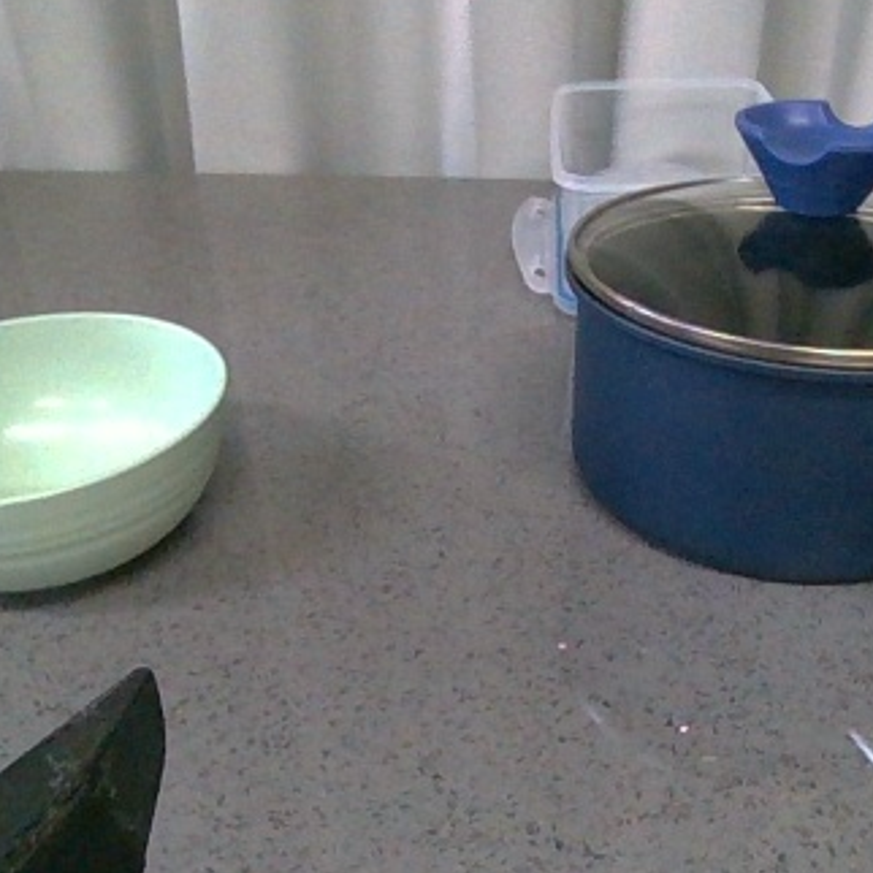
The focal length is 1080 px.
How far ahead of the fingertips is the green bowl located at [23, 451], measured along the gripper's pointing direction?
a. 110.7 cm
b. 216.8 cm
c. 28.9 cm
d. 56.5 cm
c
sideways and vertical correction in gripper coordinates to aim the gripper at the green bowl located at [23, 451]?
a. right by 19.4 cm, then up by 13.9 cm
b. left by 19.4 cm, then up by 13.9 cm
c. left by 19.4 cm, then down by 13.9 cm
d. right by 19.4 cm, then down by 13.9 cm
c
